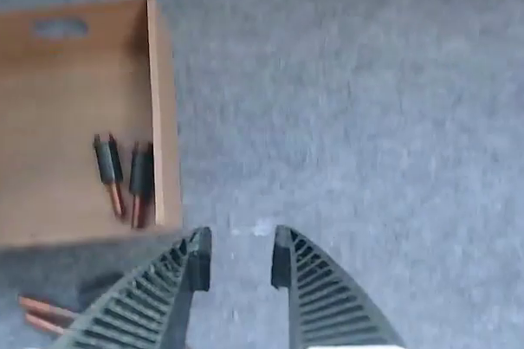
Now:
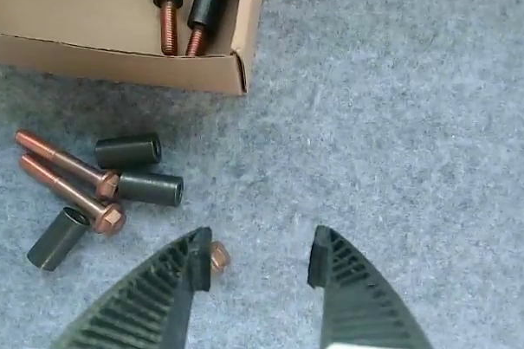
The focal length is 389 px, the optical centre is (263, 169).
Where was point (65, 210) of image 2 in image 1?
out of view
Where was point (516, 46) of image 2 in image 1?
[360, 153]
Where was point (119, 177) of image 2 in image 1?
hidden
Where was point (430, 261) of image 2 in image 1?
hidden
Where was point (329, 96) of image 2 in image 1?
[240, 218]
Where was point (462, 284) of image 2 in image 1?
hidden
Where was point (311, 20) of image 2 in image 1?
[217, 167]
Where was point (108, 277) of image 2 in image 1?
out of view
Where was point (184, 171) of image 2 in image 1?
hidden
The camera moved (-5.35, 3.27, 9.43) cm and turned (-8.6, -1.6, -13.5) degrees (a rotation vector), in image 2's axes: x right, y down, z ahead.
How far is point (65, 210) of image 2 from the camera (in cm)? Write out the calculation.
Match in image 1: out of view, so can't triangulate
Estimated depth ≈ 22.8 cm
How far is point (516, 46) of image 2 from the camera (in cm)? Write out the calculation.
Match in image 1: (360, 153)
Lens distortion: small
With the camera's turn undone = (360, 153) rotated by (8.6, 1.6, 13.5) degrees = (381, 119)
Parallax in x = 381 - 516 = -135 px
Pixels from centre = 381 - 263 = 118 px
Depth = (focal length · move right - pixels from centre · move ahead) / parallax = (389 · (-5.35) - 118 · 9.43) / (-135) = (-2081.15 - 1112.74) / (-135) = -3193.89 / (-135) = 23.7 cm
